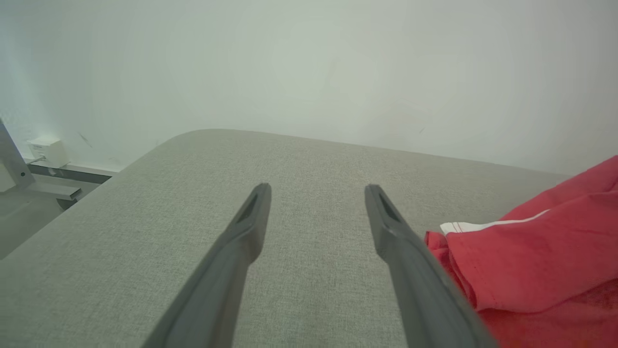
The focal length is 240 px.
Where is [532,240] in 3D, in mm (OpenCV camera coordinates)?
(200, 52, 197)

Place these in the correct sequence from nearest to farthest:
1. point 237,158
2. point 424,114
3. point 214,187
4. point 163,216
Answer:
1. point 163,216
2. point 214,187
3. point 237,158
4. point 424,114

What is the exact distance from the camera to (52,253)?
0.706 ft

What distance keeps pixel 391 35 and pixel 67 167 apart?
3.663ft

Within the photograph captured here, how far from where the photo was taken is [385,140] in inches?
26.22

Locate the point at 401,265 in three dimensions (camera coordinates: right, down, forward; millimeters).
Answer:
(29, 26, 73)

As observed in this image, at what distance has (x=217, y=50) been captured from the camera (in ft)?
1.925

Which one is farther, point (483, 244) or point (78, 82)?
point (78, 82)

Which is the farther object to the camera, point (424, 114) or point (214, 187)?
point (424, 114)

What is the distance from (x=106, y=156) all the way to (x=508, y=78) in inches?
47.95

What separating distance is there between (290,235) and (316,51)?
497 millimetres

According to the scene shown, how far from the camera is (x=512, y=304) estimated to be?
6.60 inches

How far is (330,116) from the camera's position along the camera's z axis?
64.5 cm

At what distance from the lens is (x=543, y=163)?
66.0 cm

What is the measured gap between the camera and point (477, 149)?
658mm

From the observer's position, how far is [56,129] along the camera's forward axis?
733 mm

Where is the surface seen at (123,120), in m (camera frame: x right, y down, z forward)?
(-0.569, -0.193, 0.697)

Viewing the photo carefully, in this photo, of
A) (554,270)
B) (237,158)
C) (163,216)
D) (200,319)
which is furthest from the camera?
(237,158)

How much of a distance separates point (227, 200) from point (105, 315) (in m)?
0.155

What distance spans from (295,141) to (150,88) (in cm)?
49.4

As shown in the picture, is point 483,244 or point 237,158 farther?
point 237,158

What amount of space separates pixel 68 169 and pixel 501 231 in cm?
117.6

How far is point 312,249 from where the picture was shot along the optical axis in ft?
0.783
